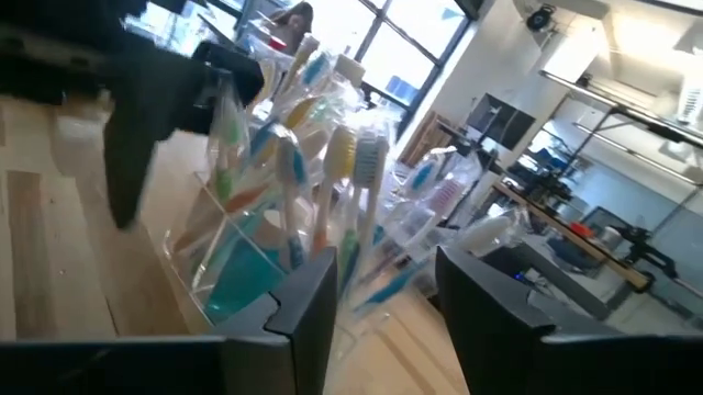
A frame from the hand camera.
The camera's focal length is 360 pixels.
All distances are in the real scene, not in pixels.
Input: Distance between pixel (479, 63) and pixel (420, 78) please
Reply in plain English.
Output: The distance is about 3 ft.
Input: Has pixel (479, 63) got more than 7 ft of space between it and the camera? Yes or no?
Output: yes
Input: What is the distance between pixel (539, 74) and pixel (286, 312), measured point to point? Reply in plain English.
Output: Approximately 19 ft.
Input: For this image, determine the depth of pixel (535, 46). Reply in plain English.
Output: I'd say 16 ft.
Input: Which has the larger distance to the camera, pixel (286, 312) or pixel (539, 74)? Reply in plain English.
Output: That's pixel (539, 74).
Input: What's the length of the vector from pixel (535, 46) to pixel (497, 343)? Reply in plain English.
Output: ~19 ft
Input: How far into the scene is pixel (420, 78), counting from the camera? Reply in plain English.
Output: It's about 16 ft away.
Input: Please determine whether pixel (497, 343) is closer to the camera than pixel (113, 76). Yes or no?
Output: yes
